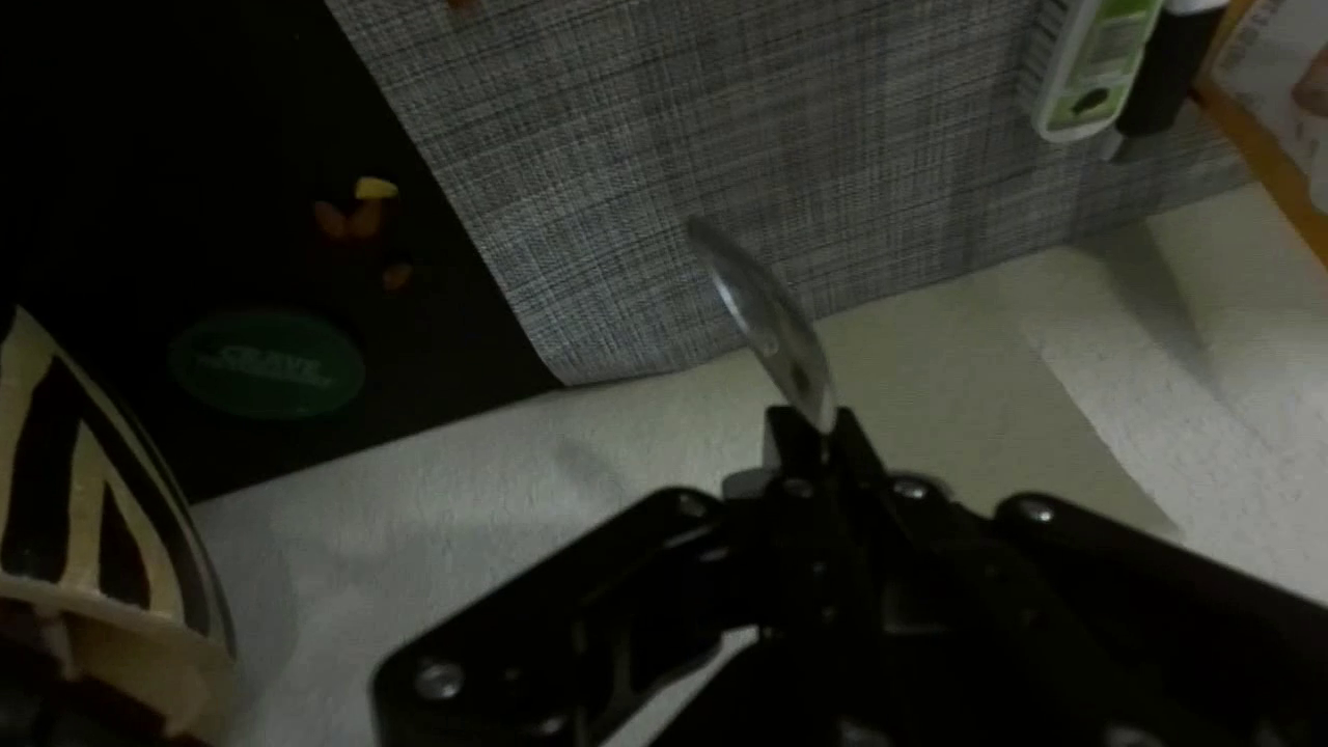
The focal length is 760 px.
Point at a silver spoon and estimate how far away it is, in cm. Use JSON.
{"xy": [769, 325], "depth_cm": 16.4}
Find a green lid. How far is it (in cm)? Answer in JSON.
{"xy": [267, 363], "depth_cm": 39.3}
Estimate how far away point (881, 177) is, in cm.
37.1
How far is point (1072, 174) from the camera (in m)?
0.393
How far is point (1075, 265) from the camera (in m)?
0.433
